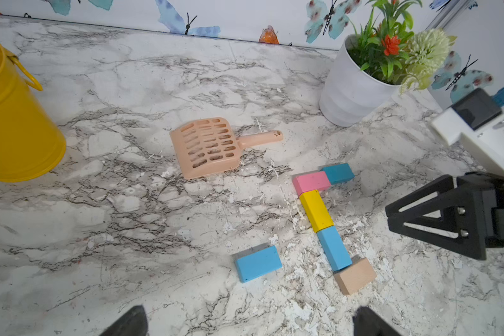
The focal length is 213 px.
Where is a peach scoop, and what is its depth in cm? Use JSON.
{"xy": [206, 147], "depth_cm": 32.2}
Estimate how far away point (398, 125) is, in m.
0.519
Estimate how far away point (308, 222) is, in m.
0.341
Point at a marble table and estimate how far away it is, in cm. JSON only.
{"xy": [89, 237], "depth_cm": 25.6}
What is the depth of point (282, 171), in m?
0.370
